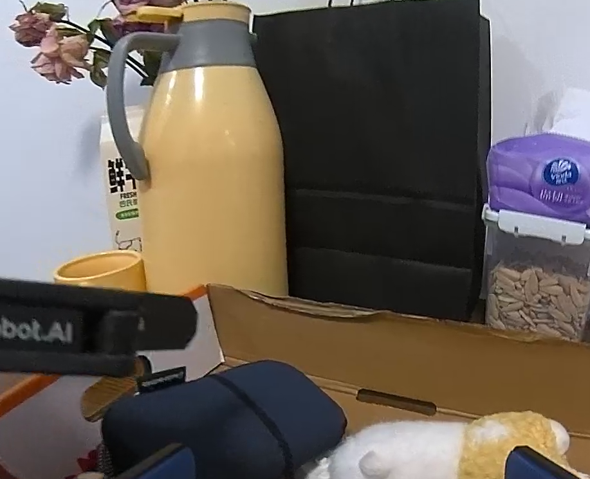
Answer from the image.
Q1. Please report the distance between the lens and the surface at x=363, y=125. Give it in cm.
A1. The camera is 46.6 centimeters from the surface at x=363, y=125.

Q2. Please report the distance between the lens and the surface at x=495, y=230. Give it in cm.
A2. The camera is 39.8 centimeters from the surface at x=495, y=230.

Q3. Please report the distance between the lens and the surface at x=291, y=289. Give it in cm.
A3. The camera is 53.4 centimeters from the surface at x=291, y=289.

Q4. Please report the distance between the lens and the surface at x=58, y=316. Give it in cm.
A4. The camera is 9.8 centimeters from the surface at x=58, y=316.

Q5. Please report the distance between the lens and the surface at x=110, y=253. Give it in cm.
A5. The camera is 49.6 centimeters from the surface at x=110, y=253.

